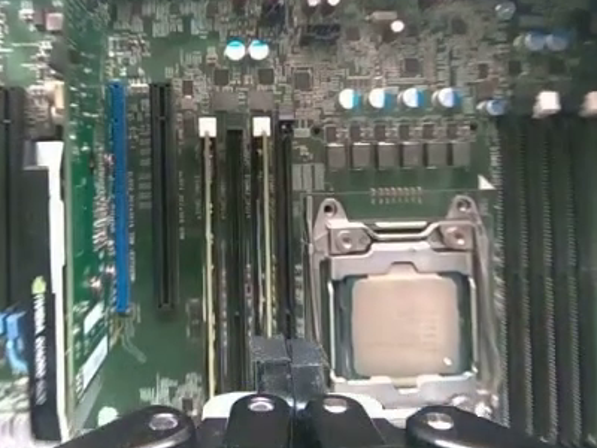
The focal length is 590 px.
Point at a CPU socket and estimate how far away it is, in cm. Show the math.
Location: (402, 290)
Endpoints: (402, 222), (404, 409)
Size in pixels = sqrt((404 - 402)**2 + (409 - 222)**2) = 187 px
Actual size ~ 7.5 cm
Distance = focal length * actual size / size in pixels = 590 * 7.5 / 187 = 23.7 cm
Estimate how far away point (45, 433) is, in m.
0.17
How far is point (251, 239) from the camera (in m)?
0.24
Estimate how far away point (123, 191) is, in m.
0.24
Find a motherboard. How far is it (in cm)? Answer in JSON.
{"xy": [96, 185], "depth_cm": 20.2}
